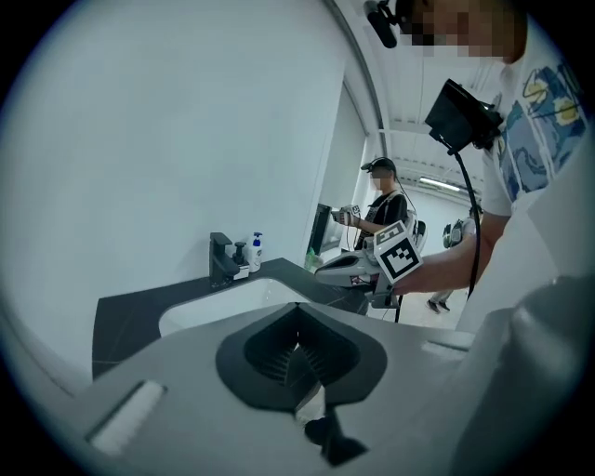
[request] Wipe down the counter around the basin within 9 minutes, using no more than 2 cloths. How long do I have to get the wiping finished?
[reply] You have 9 minutes to finish the wiping.
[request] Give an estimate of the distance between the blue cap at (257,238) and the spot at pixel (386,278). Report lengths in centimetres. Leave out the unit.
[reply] 50.4
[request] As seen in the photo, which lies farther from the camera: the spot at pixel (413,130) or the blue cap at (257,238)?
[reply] spot at pixel (413,130)
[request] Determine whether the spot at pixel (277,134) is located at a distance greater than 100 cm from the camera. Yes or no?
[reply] No.
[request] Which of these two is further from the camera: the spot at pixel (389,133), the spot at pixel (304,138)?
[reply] spot at pixel (389,133)
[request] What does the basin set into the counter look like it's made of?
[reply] White ceramic
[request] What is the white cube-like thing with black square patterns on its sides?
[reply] It is a marker block with printed black-and-white tracking codes, attached to a hand-held device.
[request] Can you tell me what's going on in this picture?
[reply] A fisheye view shows a washbasin area in a bright white room, with people nearby wearing head-mounted gear and holding gripper devices.
